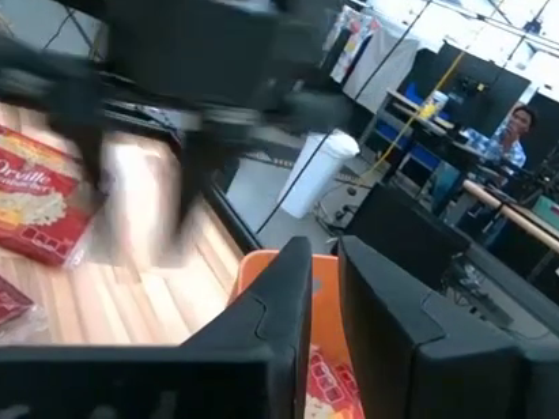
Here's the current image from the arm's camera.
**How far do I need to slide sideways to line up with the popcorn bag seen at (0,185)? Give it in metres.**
Left by 0.290 metres

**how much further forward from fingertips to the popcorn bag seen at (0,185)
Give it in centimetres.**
Roughly 30.1 centimetres

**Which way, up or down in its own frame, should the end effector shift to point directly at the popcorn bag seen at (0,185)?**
Down

